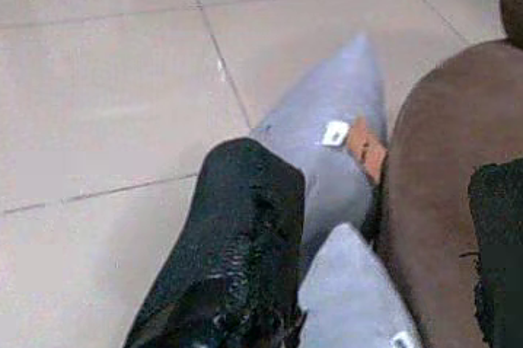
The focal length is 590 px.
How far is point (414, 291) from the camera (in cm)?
41.2
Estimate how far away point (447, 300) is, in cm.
39.1
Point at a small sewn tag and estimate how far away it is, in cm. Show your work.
Pixel: (363, 143)
Endpoints: (351, 126), (380, 169)
Span in pixels = √((380 − 351)² + (169 − 126)²) = 52 px
Real span ≈ 4.6 cm
Distance from the camera = focal length × real span ÷ span in pixels = 590 × 4.6 ÷ 52 = 52.2 cm
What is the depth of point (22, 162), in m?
0.970
